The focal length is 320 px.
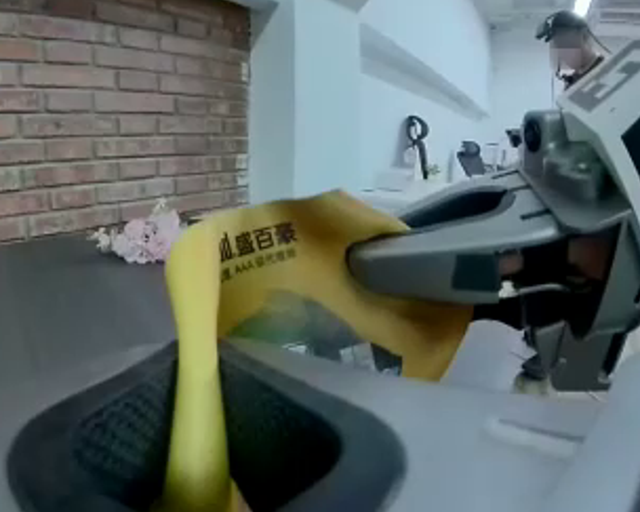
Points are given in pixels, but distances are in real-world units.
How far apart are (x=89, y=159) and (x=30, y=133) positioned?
0.156 m

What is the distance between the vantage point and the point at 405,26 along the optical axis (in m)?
1.670

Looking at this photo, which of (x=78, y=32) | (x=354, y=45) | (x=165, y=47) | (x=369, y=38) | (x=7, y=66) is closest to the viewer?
(x=7, y=66)

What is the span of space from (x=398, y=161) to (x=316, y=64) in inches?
56.28

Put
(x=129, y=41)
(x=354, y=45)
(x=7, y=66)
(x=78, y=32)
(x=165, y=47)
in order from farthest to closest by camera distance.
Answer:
(x=354, y=45) > (x=165, y=47) > (x=129, y=41) > (x=78, y=32) > (x=7, y=66)

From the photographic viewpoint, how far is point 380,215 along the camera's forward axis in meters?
0.179

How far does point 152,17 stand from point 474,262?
35.83 inches

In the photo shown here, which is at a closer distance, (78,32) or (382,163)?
(78,32)

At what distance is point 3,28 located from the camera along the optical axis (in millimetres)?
321

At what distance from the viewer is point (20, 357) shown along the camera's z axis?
0.249 meters

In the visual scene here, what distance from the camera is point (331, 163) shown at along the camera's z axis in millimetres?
1122

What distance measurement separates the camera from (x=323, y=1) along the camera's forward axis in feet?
2.940

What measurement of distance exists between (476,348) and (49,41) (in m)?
0.974

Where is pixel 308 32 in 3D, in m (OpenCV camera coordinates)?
(0.008, -0.690, 0.870)

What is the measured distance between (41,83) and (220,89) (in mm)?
542

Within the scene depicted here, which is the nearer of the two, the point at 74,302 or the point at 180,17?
the point at 74,302

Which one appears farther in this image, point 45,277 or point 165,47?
point 165,47

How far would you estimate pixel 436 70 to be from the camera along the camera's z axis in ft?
7.345

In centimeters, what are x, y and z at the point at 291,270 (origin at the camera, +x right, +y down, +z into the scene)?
(-1.5, 0.8, 17.3)

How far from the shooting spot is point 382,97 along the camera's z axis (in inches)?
73.62

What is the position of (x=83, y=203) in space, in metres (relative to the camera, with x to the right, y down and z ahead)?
(-0.557, -0.110, 0.610)

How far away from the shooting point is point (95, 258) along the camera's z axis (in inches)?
20.28

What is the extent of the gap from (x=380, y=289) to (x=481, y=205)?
0.077 m
